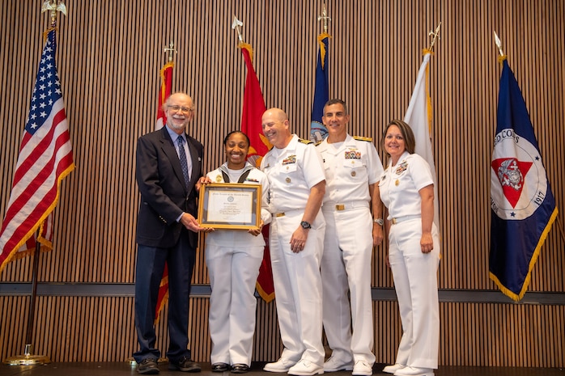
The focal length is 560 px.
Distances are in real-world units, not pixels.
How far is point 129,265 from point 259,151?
1.50 m

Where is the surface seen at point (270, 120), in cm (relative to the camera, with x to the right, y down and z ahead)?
(-8, -49, 401)

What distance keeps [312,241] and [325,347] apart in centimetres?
132

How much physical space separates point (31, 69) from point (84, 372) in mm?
2791

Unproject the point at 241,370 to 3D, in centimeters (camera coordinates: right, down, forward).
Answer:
(-27, 122, 374)

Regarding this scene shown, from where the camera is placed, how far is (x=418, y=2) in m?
5.28

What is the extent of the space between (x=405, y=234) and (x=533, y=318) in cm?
192

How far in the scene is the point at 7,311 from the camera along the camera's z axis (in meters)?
4.73

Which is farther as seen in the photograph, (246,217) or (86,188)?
(86,188)

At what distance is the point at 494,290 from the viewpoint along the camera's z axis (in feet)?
15.8

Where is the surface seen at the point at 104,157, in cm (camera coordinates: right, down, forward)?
(-158, -27, 496)

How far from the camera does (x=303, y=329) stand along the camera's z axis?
12.3 feet

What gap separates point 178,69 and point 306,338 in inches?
108

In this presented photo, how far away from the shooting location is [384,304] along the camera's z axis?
15.8 ft

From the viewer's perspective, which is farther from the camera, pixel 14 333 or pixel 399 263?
pixel 14 333

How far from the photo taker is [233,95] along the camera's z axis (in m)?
5.09

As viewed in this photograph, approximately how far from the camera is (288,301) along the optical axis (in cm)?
395

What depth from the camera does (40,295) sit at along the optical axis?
4766 millimetres

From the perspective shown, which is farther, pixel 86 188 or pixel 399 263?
pixel 86 188

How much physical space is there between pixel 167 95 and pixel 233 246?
61.8 inches

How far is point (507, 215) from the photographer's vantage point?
15.2ft
